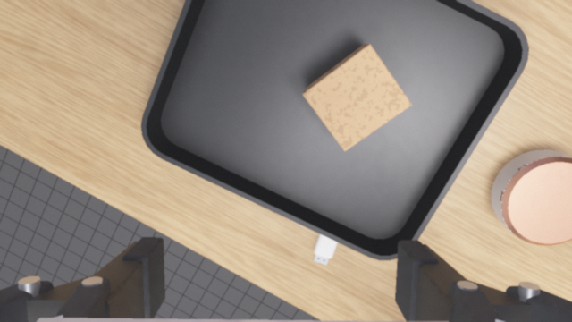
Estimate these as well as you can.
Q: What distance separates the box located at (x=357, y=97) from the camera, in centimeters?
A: 34.8
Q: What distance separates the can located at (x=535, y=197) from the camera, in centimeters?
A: 37.7
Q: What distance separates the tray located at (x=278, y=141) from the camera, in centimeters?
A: 41.7
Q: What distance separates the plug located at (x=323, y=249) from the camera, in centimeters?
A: 43.6
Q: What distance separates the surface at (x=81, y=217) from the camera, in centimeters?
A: 130.0
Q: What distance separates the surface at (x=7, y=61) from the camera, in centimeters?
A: 42.3
